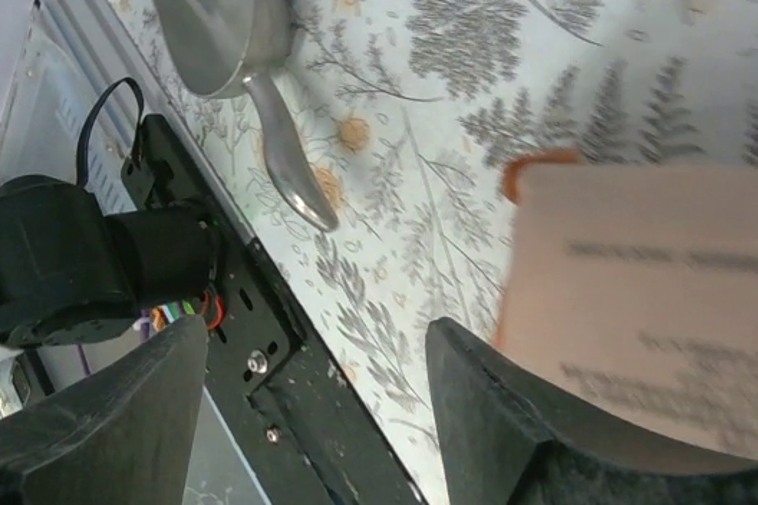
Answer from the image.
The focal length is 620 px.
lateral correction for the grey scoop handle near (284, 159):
left
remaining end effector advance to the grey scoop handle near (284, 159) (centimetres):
14.5
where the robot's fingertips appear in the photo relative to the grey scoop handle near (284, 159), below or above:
below
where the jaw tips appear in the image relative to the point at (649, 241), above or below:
below
